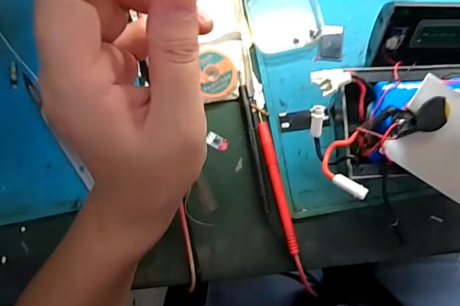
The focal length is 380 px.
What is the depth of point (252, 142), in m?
0.318
